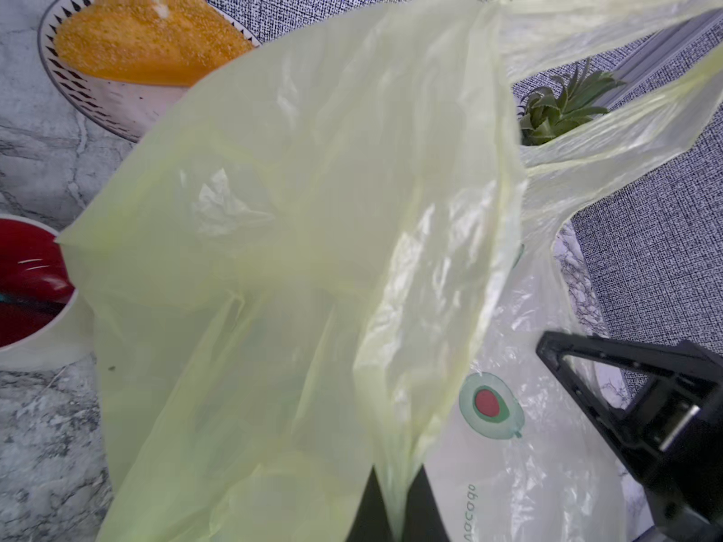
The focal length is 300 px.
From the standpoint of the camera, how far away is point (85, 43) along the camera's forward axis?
0.968ft

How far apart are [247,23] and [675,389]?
0.577 m

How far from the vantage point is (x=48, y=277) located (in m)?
0.250

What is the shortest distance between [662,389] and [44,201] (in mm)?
458

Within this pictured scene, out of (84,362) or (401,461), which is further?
(84,362)

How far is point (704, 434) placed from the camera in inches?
4.60

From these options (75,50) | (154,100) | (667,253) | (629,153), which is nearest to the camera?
(629,153)

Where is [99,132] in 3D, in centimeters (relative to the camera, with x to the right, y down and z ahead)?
(-25.3, -12.6, 32.6)

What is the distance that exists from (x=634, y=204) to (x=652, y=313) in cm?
19.8

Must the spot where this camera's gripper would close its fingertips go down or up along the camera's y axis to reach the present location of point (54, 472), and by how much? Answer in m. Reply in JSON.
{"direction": "down", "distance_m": 0.082}

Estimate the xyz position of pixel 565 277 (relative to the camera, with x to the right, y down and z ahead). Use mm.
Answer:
(379, 11, 524)

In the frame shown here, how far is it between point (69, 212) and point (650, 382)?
1.442 feet

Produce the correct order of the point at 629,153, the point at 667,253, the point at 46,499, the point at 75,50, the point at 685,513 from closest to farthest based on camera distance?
the point at 685,513 → the point at 629,153 → the point at 46,499 → the point at 75,50 → the point at 667,253

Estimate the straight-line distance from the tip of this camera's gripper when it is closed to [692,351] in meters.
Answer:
0.145

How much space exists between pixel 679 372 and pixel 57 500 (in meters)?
0.388

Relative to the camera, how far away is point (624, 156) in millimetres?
136

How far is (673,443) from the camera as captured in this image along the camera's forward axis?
0.122 meters

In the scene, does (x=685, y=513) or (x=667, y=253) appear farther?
(x=667, y=253)

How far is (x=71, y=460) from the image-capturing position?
242 millimetres

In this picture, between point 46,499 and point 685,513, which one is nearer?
point 685,513

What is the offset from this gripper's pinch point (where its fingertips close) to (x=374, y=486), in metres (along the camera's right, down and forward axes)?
(-0.007, -0.004, -0.023)

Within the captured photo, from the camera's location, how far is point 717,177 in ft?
1.419

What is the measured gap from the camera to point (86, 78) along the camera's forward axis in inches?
12.78

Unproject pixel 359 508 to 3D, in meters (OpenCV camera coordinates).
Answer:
(0.000, 0.048, 0.065)

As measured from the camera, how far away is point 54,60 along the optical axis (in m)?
0.306

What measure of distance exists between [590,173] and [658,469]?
13.3cm

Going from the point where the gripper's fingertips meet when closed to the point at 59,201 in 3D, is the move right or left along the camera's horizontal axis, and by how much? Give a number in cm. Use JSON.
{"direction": "left", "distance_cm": 27.1}
